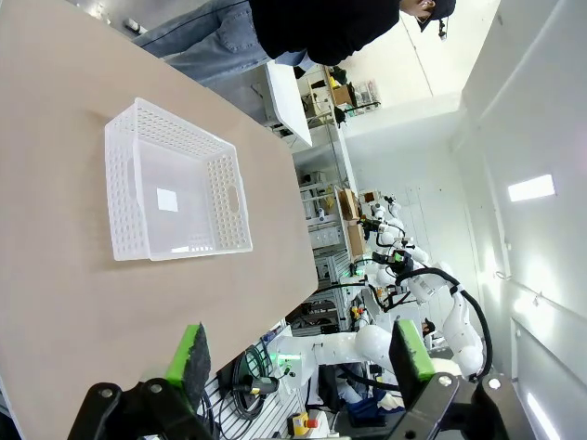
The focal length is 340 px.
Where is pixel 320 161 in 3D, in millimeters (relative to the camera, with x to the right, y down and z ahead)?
(389, -838, 4731)

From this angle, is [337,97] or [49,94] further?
[337,97]

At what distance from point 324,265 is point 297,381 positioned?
5.129ft

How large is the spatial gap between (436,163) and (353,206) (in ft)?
7.320

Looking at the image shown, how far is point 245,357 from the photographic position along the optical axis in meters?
0.910

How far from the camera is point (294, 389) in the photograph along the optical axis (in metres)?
1.104

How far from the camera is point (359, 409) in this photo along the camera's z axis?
2.648 m

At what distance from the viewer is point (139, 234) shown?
1.189ft

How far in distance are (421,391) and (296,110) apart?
1.795 metres

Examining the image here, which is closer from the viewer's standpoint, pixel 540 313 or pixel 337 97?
pixel 540 313

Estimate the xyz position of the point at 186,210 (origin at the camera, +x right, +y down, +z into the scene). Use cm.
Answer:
(-18.8, -1.7, 57.0)

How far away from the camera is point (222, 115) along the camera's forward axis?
0.782 m

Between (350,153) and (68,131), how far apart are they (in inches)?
184.35

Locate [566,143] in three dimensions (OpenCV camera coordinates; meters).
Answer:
(2.161, -0.619, 1.996)

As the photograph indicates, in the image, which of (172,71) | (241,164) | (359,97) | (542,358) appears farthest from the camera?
(359,97)

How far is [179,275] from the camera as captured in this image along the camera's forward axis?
1.684 feet

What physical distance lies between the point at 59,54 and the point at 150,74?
0.683 feet

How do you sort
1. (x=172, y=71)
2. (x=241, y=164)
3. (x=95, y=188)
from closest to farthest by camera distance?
(x=95, y=188), (x=172, y=71), (x=241, y=164)

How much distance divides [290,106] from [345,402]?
2493 millimetres

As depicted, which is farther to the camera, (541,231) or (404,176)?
(404,176)

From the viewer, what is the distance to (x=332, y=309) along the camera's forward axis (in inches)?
106.21

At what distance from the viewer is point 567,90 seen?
5.929 feet

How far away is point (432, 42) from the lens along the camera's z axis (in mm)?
3796
